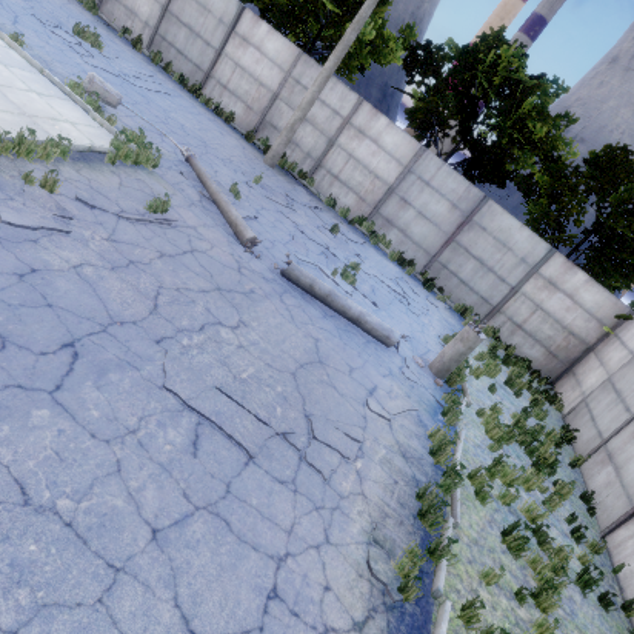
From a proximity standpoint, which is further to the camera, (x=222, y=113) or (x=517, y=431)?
(x=222, y=113)

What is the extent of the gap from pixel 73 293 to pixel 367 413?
4827 millimetres

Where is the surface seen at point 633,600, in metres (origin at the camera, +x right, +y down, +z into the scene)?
(5.26, 4.73, 8.31)

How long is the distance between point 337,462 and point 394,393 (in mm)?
3073

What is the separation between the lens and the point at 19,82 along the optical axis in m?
9.99

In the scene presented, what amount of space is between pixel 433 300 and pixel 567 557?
10.4 metres

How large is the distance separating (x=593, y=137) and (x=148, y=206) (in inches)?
3180

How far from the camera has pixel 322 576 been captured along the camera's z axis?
16.6 feet

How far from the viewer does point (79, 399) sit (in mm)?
4878

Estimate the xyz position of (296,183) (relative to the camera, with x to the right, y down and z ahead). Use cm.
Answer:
(-79, -498, 1841)

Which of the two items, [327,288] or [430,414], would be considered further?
[327,288]

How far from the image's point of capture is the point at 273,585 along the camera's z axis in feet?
15.1

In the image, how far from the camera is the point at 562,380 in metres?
17.8

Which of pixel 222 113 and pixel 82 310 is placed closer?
pixel 82 310

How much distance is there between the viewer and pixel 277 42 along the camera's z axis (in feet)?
60.6

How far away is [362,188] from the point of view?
18781 mm

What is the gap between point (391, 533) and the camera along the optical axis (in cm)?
615

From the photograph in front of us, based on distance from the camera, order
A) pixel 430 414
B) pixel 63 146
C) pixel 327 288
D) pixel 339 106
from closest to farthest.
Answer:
pixel 63 146 → pixel 430 414 → pixel 327 288 → pixel 339 106

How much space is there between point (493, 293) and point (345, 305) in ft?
31.3

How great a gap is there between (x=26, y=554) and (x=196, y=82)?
1997 centimetres

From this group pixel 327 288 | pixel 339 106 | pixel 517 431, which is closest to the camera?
pixel 327 288

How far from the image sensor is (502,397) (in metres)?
13.5

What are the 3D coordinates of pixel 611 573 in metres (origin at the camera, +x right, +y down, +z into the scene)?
(5.47, 4.76, 9.26)
